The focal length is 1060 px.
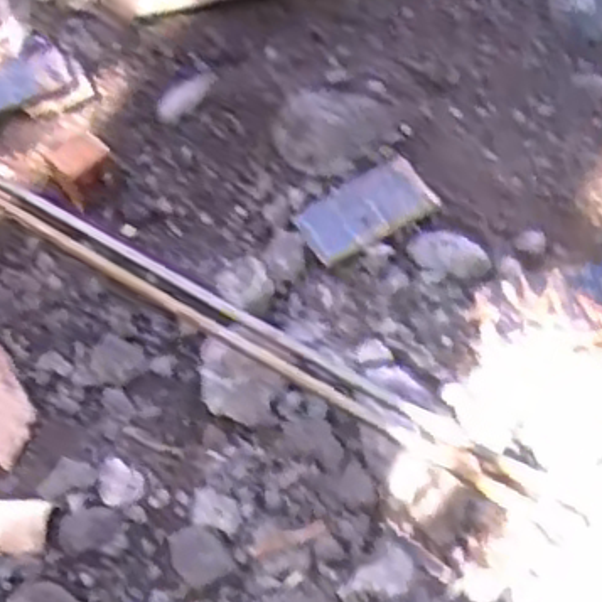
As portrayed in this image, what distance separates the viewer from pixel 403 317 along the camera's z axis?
82.5cm

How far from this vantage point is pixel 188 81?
985mm

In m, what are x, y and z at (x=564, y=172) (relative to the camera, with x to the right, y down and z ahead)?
(0.222, -0.108, 0.902)

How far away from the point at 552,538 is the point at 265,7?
605mm

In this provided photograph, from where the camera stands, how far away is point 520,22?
1.014 metres

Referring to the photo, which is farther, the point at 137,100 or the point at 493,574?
the point at 137,100

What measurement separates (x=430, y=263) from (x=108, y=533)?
324 mm

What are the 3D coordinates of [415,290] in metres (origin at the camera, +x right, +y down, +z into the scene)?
(0.090, -0.008, 0.834)

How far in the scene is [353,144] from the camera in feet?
2.978

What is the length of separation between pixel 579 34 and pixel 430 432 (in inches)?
17.75

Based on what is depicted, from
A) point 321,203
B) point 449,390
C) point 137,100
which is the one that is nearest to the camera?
point 449,390

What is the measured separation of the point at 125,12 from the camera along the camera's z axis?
102.7cm

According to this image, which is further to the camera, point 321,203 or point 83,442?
point 321,203

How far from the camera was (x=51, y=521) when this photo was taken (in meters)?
0.732

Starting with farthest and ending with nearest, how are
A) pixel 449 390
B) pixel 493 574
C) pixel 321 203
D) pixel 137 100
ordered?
pixel 137 100, pixel 321 203, pixel 449 390, pixel 493 574

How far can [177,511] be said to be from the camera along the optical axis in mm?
741

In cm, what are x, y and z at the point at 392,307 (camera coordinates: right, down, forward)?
(7.1, 0.5, 83.0)

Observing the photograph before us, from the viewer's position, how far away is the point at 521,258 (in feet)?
2.783

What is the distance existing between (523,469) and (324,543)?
0.485ft

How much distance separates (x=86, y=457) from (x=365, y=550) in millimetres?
221

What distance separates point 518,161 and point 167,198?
0.301 meters

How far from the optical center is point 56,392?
821 mm
